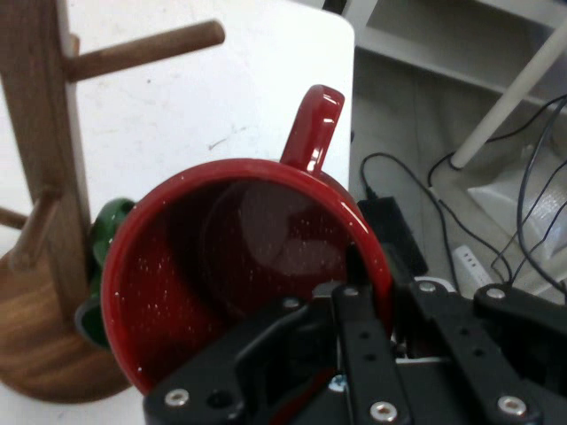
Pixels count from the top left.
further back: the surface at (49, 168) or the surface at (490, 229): surface at (490, 229)
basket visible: NO
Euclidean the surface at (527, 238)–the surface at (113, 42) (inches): 40.1
